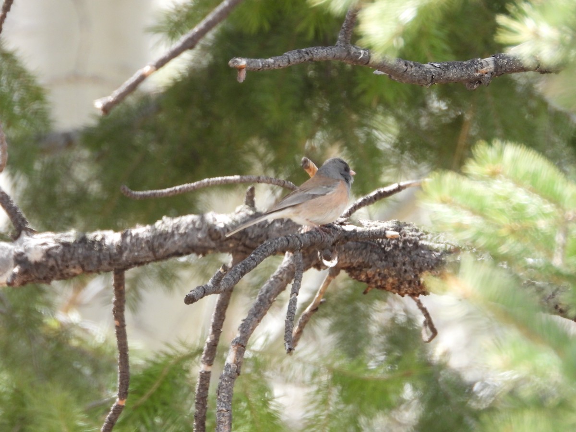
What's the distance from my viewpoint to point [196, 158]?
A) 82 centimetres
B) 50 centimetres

A

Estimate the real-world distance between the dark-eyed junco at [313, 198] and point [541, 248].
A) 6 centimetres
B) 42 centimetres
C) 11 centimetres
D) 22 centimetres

B

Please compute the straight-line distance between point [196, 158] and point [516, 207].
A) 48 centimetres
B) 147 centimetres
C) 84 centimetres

A

